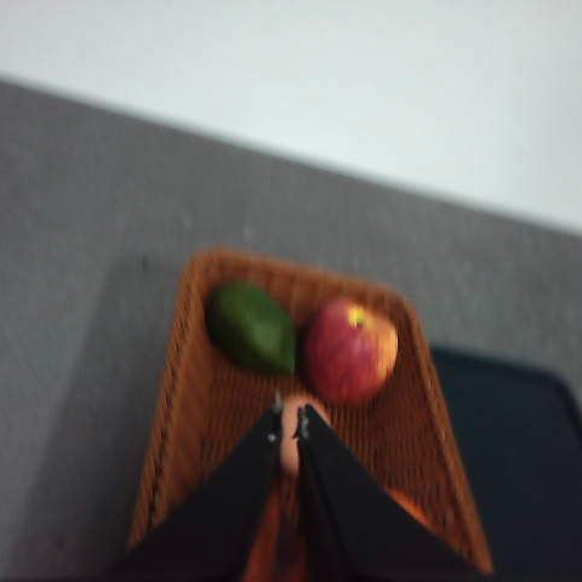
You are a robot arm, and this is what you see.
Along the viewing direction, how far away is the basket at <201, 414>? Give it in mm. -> Roughly 379 mm.
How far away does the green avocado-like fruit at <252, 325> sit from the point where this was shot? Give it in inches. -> It's 15.7 in away.
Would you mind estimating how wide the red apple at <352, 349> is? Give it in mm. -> About 68 mm.
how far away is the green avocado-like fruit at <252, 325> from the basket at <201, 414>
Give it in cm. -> roughly 7.1 cm
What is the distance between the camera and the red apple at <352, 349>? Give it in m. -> About 0.388 m.
